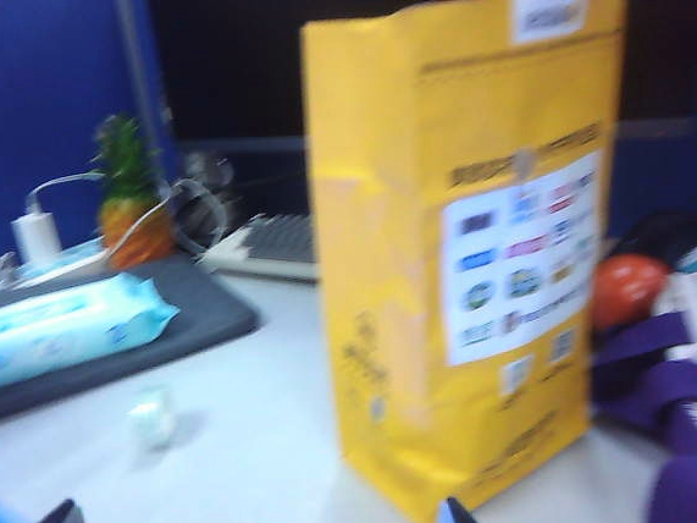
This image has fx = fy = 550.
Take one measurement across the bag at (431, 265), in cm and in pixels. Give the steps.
Physical size ≈ 15.6 cm
Edge pixels: (320, 265), (592, 265)
Apparent size = 592 - 320 = 272 px
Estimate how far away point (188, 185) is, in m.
0.84
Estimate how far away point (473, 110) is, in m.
0.24
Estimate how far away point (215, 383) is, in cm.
52.2
